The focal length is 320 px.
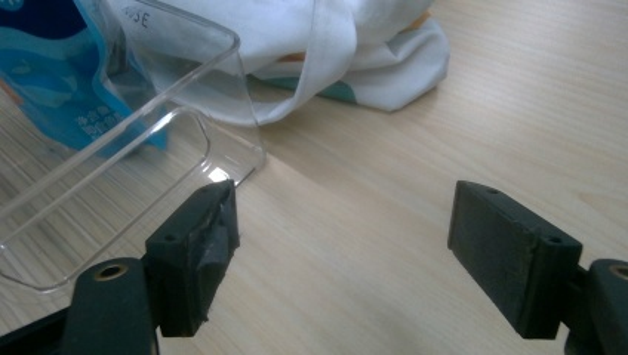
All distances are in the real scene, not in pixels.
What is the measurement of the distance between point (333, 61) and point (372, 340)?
0.128 meters

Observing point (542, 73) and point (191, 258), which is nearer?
point (191, 258)

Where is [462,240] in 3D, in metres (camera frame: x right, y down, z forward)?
(0.043, 0.018, 0.093)

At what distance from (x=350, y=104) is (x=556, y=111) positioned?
0.133 m

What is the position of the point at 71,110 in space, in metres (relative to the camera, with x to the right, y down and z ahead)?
(-0.126, -0.035, 0.167)

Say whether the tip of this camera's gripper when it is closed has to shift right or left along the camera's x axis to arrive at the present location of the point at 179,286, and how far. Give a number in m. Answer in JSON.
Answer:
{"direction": "left", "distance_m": 0.037}

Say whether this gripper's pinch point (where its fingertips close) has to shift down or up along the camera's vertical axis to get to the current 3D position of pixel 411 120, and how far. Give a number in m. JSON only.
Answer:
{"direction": "up", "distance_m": 0.044}

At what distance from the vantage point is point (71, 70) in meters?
0.149

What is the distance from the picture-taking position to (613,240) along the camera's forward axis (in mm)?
154

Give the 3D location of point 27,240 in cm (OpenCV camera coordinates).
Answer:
(-15.6, 3.4, 17.4)

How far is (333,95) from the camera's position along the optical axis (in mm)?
224

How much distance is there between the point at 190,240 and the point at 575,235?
0.587 feet

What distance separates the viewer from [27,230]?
178 millimetres

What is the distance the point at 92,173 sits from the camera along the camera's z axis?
199 millimetres

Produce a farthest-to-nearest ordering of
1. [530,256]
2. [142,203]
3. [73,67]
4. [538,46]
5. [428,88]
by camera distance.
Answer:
[538,46] → [428,88] → [142,203] → [73,67] → [530,256]

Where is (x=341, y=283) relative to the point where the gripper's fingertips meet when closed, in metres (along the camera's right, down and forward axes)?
(0.004, 0.043, 0.037)

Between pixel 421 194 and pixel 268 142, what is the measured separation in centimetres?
9.7

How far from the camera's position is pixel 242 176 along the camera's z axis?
0.190 meters

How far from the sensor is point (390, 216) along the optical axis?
169mm

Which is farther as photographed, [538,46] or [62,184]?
[538,46]

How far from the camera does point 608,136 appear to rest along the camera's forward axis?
0.631 feet

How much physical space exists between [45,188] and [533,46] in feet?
1.168

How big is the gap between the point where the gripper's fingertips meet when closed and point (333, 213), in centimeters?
6.1

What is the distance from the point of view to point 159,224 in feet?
0.577

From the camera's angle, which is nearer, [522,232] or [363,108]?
[522,232]

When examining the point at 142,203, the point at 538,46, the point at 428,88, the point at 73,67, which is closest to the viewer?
the point at 73,67

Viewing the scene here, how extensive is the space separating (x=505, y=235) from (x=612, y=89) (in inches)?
8.79
